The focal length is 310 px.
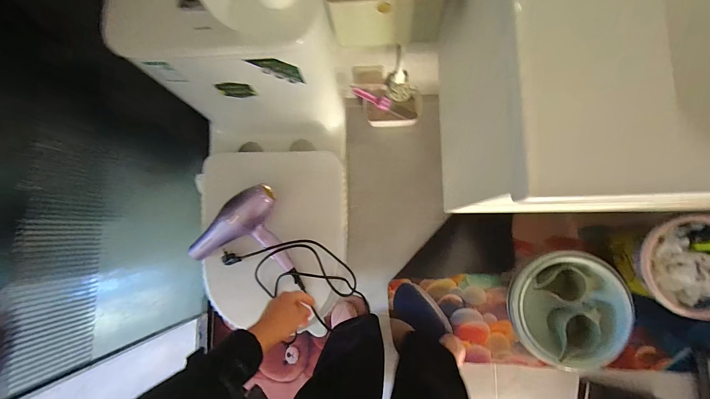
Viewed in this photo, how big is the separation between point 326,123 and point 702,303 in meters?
1.149

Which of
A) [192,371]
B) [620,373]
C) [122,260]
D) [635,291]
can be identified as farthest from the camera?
[620,373]

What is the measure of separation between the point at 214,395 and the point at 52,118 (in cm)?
77.4

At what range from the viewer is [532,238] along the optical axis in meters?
1.254

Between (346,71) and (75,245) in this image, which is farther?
(346,71)

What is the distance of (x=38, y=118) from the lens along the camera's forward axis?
2.265ft

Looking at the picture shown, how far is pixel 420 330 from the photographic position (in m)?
1.111

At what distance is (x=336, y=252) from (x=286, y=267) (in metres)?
0.124

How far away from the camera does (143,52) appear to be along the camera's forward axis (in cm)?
56.4

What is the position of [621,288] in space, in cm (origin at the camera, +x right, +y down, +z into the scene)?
(82.2, 27.4, 95.5)

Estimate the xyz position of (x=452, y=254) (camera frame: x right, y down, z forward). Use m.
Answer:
(0.363, 0.205, 1.145)

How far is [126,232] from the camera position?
81.6 centimetres

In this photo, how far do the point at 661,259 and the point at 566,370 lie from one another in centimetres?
52.7

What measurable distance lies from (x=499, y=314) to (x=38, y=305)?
50.56 inches

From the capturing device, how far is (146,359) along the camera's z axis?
901mm

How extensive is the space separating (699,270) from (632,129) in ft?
1.384

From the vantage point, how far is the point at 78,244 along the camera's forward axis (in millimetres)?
709

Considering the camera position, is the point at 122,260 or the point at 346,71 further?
the point at 346,71

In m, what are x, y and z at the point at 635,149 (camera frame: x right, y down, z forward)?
(0.816, -0.147, 0.901)

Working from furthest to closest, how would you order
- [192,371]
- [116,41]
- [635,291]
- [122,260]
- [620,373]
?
[620,373] > [635,291] > [122,260] > [116,41] > [192,371]

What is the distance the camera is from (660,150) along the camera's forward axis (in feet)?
2.739

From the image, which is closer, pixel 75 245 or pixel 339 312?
pixel 75 245

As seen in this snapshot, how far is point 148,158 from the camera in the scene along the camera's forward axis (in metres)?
0.901
